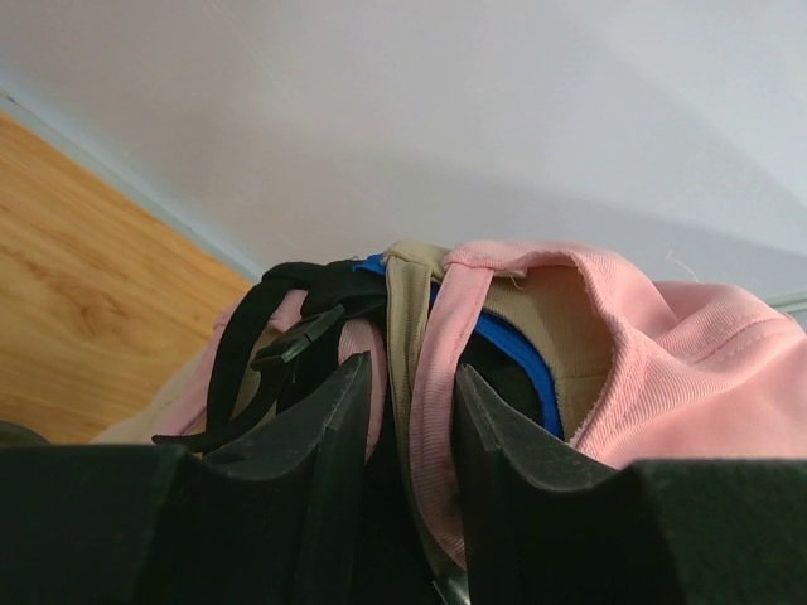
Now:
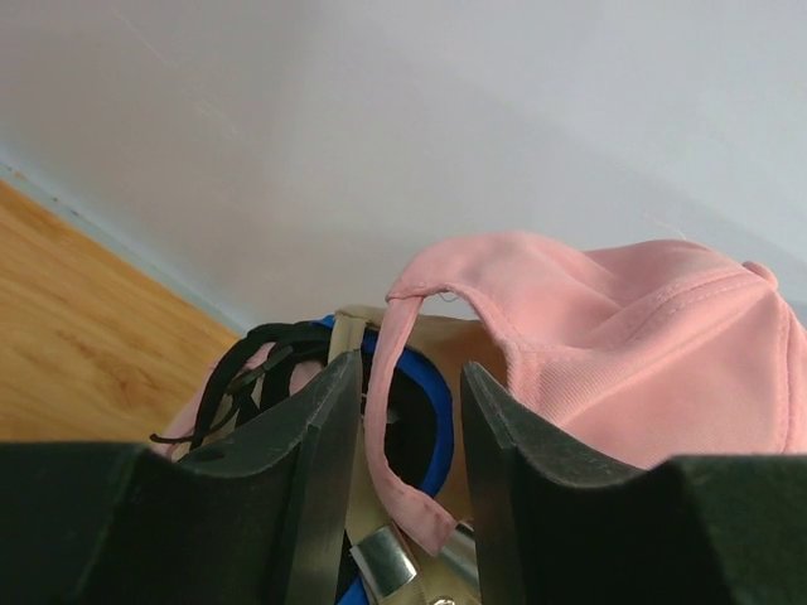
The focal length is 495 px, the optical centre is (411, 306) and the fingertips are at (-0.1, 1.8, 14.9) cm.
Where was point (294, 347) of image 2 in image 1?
[345, 305]
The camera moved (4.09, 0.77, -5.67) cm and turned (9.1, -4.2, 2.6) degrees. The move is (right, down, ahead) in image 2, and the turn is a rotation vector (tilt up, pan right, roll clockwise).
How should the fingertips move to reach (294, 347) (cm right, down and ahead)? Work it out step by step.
Match in image 1: (345, 305)
Lens distortion: small
Without the rotation = (345, 305) rotated by (-9.1, 4.2, -2.6) degrees = (383, 386)
Disparity in x = 383 - 294 = 89 px
Pixels from centre = 383 - 411 = -28 px
Depth = (focal length * move right - pixels from centre * move ahead) / disparity = (495 * 4.09 - (-28) * (-5.67)) / 89 = (2024.55 - 158.76) / 89 = 1865.79 / 89 = 21.0 cm
Right of the camera = (x - centre x) * depth / focal length = (294 - 411) * 21.0 / 495 = -5.0 cm
Down from the camera = (y - centre y) * depth / focal length = (347 - 306) * 21.0 / 495 = 1.7 cm
From the fingertips = (right, down, depth) - fingertips = (-5.0, 1.7, 21.0) - (-0.1, 1.8, 14.9) = (-4.9, -0.1, 6.1) cm
Would closing now pinch that exact spot? no
